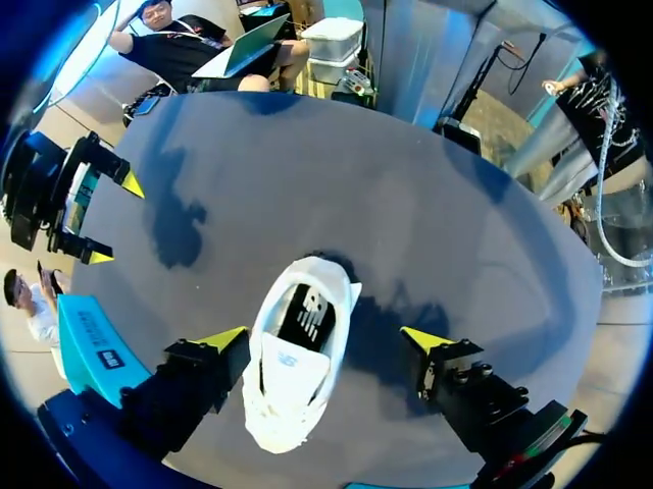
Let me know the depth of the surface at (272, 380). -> The camera is 186 mm from the surface at (272, 380).
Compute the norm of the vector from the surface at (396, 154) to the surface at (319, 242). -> Estimated: 187 mm.
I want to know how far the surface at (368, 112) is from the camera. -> It's 325 mm away.
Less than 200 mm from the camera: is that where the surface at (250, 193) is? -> no
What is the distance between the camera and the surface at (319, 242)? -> The depth is 292 mm.
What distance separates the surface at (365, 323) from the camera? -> The depth is 268 mm.
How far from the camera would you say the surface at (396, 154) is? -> Close to 305 mm.
